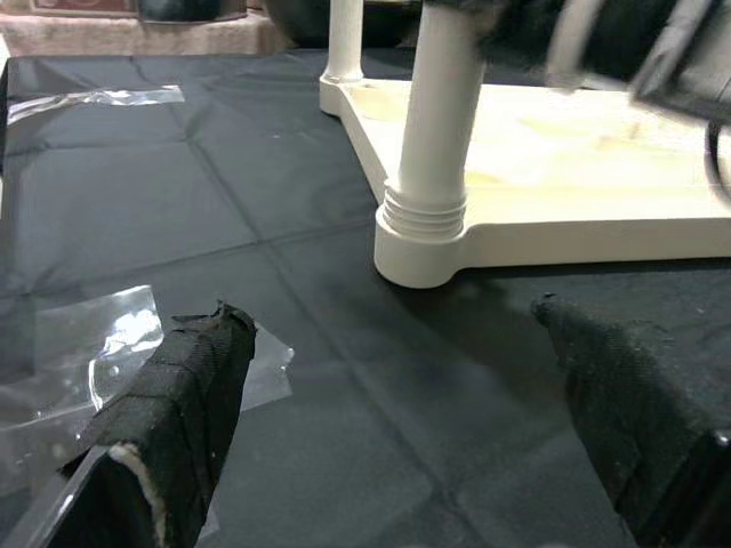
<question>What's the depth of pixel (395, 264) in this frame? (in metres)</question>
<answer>0.284 metres</answer>
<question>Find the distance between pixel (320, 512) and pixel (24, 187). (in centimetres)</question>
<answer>35.0 centimetres</answer>
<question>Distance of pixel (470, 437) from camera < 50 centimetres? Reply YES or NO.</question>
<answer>YES</answer>
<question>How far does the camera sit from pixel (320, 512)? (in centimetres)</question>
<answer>18.7 centimetres</answer>
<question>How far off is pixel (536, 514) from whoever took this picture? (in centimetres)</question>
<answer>19.0 centimetres</answer>
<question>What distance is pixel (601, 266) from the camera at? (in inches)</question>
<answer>12.9 inches</answer>
